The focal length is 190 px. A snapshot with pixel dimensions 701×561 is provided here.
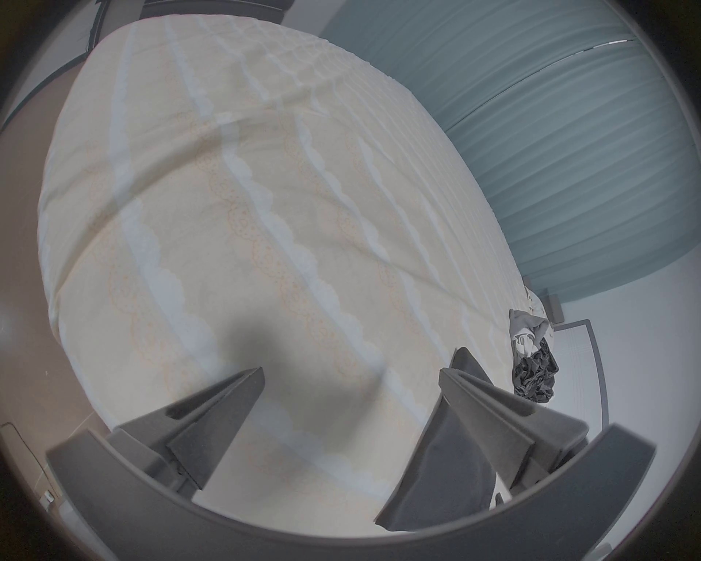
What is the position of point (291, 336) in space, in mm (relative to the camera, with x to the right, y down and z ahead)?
(-34, 33, 107)

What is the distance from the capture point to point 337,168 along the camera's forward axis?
0.17 meters

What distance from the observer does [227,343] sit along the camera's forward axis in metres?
0.08

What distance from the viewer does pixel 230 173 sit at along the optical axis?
10.6 centimetres

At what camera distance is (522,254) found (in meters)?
1.18

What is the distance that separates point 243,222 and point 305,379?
4.04 inches

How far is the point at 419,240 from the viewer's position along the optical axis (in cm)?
22.4

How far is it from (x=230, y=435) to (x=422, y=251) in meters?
0.24

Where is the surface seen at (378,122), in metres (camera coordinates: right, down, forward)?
(0.053, -0.288, 0.280)

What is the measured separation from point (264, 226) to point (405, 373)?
159 mm

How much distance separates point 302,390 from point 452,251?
293mm

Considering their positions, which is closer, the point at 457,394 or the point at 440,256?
the point at 457,394

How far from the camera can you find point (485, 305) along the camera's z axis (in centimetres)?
32.7

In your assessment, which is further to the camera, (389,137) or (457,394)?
(389,137)

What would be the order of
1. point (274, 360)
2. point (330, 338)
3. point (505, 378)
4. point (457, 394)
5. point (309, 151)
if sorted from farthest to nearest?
point (505, 378) → point (309, 151) → point (330, 338) → point (274, 360) → point (457, 394)

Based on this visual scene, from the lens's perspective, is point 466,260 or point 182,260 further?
point 466,260

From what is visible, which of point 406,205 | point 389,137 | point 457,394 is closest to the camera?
point 457,394

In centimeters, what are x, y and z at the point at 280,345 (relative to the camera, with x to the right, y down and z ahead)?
(-3.9, 3.7, 10.1)

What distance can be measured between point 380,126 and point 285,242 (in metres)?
0.32

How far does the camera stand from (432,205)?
290 millimetres

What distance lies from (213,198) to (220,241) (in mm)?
30

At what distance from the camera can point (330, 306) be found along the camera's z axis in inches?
5.05

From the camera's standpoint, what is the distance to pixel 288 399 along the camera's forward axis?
9.3 centimetres
